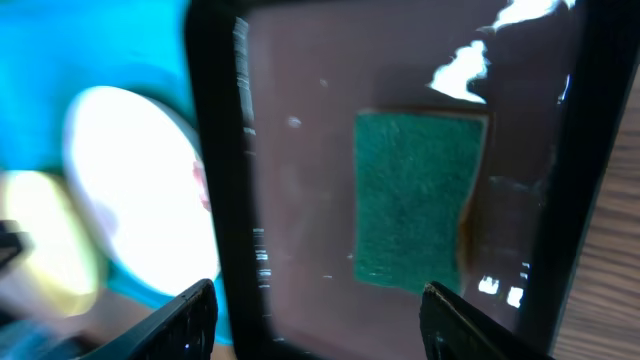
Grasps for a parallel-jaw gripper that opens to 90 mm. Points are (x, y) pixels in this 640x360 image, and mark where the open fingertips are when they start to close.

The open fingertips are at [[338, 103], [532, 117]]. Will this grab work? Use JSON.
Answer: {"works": false, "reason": "off_balance"}

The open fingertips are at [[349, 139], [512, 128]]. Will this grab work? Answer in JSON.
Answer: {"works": true}

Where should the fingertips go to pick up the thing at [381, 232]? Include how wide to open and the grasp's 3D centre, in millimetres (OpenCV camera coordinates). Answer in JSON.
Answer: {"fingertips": [[349, 191], [495, 213]], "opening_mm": 76, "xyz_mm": [52, 12, 172]}

